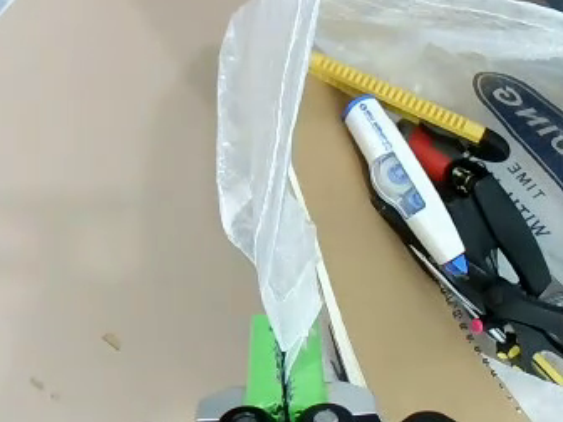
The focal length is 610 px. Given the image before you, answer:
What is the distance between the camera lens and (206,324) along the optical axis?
374 mm

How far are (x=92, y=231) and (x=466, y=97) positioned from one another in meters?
0.231

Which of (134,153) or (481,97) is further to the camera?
(134,153)

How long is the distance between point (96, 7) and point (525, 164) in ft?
0.886

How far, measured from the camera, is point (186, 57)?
1.181 feet

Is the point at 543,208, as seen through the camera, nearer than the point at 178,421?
Yes

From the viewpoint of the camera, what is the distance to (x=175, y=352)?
1.220ft

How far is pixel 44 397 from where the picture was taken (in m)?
0.363

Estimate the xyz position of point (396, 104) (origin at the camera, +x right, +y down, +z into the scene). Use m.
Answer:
(0.059, -0.055, 0.306)

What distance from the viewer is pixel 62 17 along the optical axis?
13.67 inches

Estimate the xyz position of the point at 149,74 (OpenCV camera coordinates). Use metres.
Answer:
(-0.080, -0.082, 0.357)

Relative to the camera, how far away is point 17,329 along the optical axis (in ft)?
1.174

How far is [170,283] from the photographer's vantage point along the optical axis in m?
0.369

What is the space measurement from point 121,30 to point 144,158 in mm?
80

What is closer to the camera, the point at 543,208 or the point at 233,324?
the point at 543,208

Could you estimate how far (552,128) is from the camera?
290mm

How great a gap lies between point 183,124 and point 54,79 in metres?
0.086
